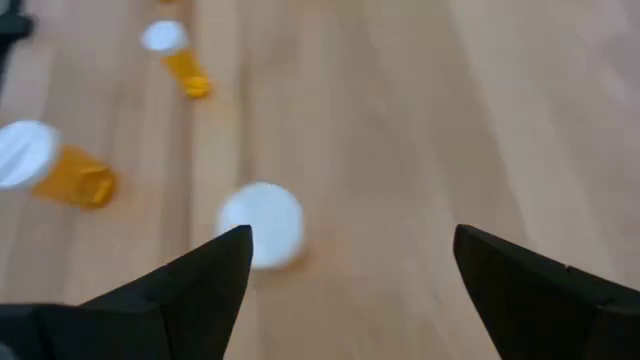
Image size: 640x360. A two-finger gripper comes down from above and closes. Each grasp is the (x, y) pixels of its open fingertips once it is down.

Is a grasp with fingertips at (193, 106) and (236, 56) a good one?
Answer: No

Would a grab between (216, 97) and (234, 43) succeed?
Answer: No

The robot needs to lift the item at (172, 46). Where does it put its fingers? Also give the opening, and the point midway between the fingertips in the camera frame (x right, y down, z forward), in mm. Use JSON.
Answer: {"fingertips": [[156, 79], [209, 47]], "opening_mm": 48, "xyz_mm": [-108, -91, 250]}

